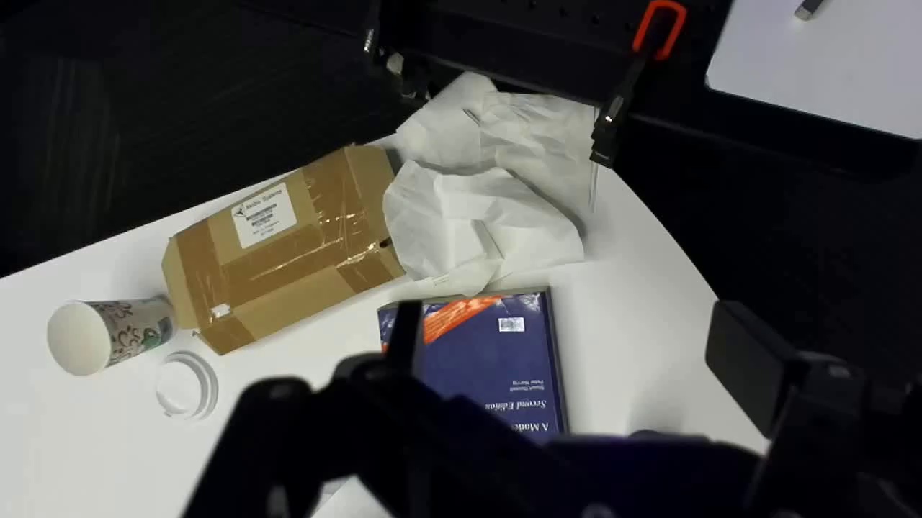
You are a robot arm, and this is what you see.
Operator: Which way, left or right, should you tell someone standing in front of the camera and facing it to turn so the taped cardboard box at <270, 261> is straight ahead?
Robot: Right
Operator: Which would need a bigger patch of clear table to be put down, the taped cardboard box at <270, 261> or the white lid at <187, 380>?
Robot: The taped cardboard box
